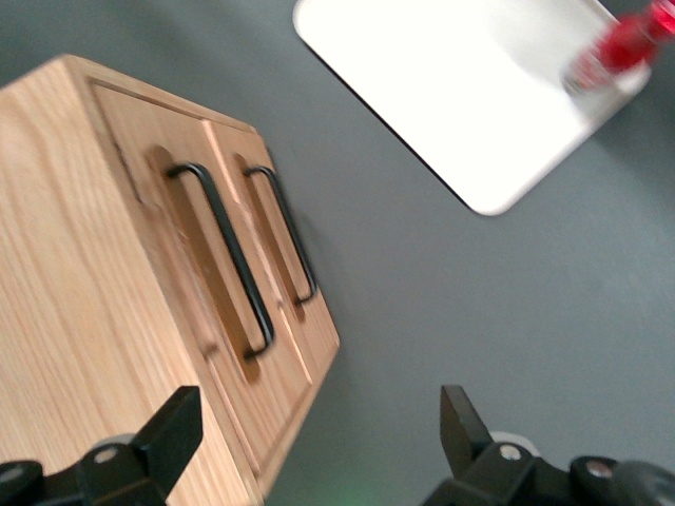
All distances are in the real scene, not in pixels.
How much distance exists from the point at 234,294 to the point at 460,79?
15.69 inches

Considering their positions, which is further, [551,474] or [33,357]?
[33,357]

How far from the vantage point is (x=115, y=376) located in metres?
0.291

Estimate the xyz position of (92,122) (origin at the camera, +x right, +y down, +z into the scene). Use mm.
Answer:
(-165, -86, 265)

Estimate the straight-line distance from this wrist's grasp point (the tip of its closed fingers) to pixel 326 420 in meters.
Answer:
0.538

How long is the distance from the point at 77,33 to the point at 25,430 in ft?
1.889

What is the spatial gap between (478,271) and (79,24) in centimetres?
69.3

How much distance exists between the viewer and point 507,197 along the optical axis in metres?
0.541

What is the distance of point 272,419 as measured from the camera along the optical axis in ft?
1.155

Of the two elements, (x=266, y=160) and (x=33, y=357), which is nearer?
(x=33, y=357)

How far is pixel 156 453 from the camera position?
0.110 m

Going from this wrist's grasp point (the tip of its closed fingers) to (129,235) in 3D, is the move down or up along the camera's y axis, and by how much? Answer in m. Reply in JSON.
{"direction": "up", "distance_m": 0.065}

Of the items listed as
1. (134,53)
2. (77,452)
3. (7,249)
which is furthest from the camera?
(134,53)

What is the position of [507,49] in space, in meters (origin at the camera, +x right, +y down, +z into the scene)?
(0.209, -0.259, 0.510)

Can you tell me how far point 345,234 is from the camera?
59.1cm

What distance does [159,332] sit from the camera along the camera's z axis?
278 mm

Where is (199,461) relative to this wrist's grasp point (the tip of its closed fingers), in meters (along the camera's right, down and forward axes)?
(-0.092, 0.095, 0.133)

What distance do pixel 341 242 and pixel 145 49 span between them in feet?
1.336

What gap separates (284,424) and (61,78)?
31.7 cm

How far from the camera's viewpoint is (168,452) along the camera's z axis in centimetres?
11.7

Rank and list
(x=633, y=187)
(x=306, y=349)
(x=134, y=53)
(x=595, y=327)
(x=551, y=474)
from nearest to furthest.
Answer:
(x=551, y=474)
(x=306, y=349)
(x=633, y=187)
(x=595, y=327)
(x=134, y=53)

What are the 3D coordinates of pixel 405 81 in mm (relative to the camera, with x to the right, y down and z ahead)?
(84, -228, 537)

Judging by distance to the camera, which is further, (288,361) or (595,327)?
(595,327)

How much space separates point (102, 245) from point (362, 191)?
1.200 feet

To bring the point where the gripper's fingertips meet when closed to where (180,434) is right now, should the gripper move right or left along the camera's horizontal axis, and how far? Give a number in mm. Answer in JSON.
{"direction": "left", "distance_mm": 40}

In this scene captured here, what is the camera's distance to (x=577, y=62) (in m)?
0.462

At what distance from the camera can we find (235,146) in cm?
47.5
